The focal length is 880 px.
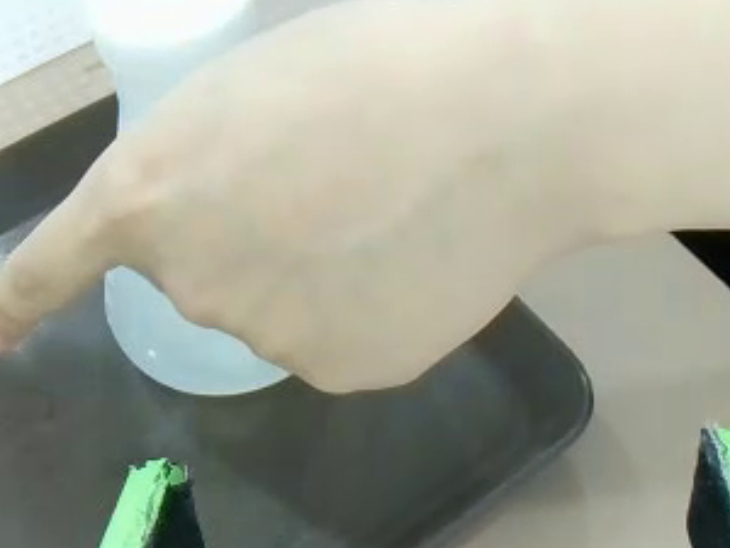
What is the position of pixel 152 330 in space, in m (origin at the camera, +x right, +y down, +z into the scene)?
(-0.082, 0.022, 0.335)

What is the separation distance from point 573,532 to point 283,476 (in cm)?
11.8

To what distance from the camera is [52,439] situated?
35.8 centimetres

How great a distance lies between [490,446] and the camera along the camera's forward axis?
35.5cm

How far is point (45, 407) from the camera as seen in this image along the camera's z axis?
367mm

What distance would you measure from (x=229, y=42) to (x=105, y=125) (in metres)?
0.208

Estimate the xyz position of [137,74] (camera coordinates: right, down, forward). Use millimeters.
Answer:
(-68, -59, 252)

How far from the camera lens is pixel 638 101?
0.160 metres

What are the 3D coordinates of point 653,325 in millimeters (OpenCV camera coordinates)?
(132, 24, 390)

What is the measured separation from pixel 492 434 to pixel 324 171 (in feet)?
0.714

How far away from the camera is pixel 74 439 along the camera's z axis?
358 mm

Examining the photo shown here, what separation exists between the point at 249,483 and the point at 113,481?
0.187 ft

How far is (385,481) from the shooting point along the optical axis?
0.347 meters

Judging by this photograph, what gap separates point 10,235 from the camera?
1.384 ft

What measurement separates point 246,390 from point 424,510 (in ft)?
0.285

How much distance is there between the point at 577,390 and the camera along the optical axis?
34.4 centimetres

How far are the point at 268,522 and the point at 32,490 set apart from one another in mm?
101

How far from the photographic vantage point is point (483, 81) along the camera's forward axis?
0.162 meters
